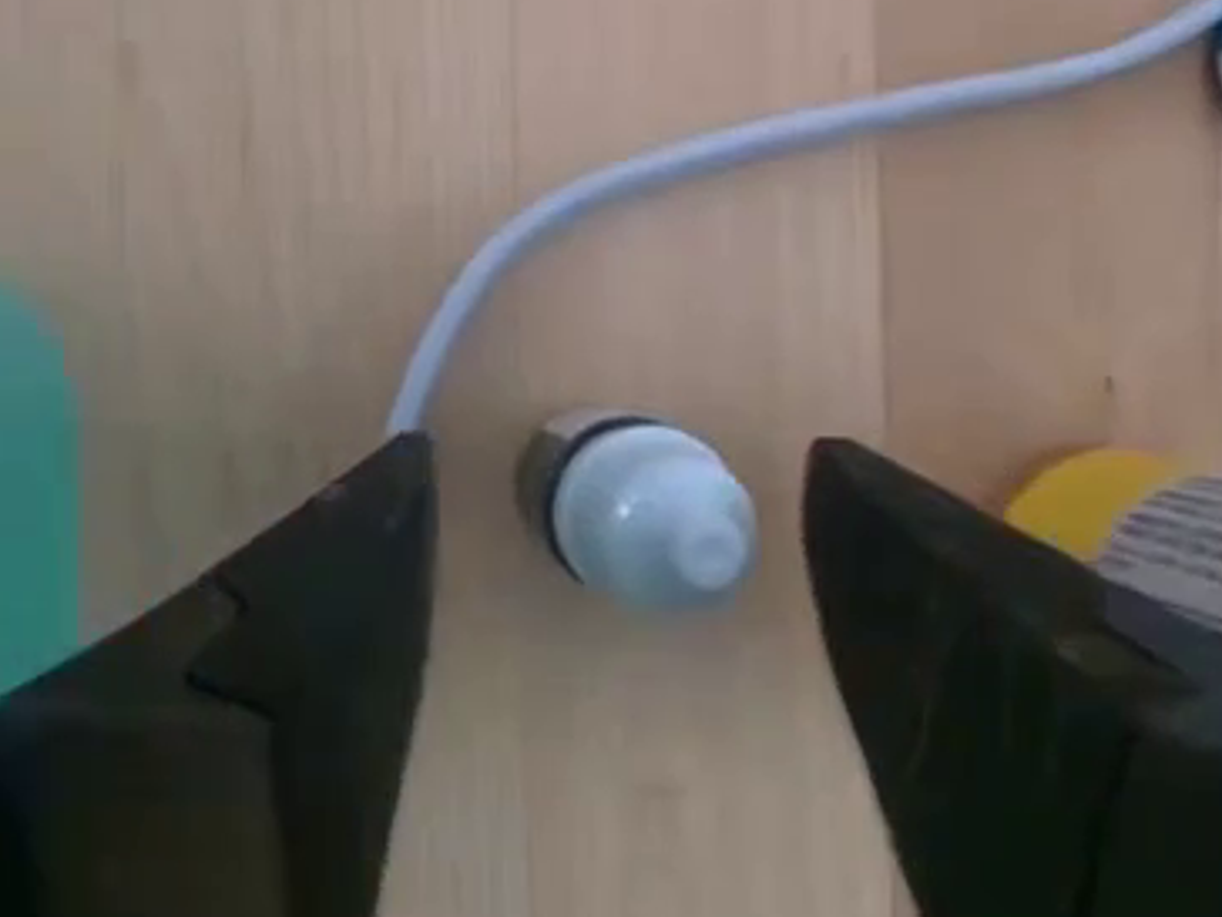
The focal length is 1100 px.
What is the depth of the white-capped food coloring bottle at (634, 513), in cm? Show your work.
True span ≈ 1.7 cm
Edge pixels: (597, 588), (677, 429)
Span in the image = √((677 - 597)² + (588 - 429)²) = 178 px
Distance = focal length × true span / span in the image = 1100 × 1.7 / 178 = 10.5 cm
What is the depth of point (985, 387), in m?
0.142
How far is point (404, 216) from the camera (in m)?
0.133
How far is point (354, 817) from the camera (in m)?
0.077
